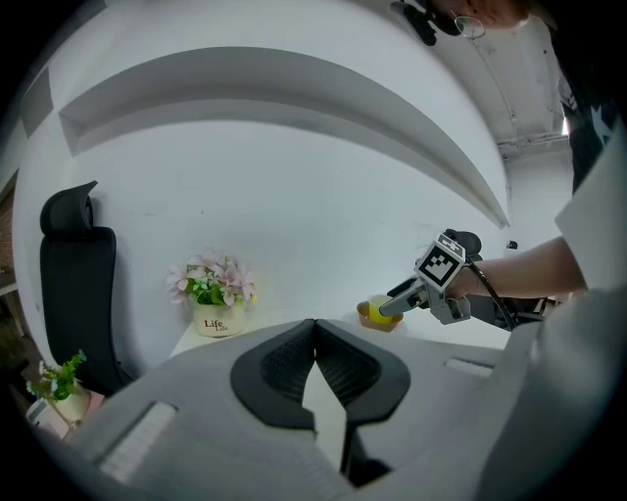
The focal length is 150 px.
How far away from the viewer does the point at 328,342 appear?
8.6cm

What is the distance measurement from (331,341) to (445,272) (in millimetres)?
232

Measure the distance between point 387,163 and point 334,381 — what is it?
2.165 feet

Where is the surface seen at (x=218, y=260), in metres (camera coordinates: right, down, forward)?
(-0.204, 0.028, 0.289)

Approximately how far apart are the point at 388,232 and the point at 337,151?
349 mm

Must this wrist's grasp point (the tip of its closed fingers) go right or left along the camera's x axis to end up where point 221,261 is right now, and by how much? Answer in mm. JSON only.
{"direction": "left", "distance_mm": 206}

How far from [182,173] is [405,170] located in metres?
0.804

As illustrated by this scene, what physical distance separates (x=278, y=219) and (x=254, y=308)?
27.3 cm

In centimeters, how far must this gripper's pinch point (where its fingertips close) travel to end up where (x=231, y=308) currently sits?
26.3

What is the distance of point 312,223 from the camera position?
0.435m

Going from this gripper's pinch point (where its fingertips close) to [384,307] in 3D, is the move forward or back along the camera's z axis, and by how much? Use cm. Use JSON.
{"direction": "forward", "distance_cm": 17.3}

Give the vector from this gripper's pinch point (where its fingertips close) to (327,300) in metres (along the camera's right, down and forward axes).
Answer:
(0.041, 0.125, 0.367)

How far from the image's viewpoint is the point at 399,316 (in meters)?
0.302

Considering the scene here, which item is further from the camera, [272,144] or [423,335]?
[272,144]

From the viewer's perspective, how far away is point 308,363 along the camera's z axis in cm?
9.2

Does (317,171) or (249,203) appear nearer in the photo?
(249,203)

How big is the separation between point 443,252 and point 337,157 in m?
0.412

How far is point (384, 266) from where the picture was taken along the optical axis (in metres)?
0.543

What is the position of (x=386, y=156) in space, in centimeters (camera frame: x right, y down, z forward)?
(29.3, -36.7, 49.8)

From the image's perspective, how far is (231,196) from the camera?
0.358 m

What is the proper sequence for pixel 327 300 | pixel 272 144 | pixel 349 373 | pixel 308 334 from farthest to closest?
1. pixel 327 300
2. pixel 272 144
3. pixel 308 334
4. pixel 349 373

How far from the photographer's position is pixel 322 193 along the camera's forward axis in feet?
1.427

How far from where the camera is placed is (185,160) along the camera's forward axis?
0.990 feet

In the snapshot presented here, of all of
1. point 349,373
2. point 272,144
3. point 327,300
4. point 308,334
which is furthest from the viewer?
point 327,300

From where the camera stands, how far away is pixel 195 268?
25.7cm

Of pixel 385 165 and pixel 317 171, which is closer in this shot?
pixel 317 171

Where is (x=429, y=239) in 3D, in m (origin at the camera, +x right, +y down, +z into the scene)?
(0.587, -0.044, 0.632)
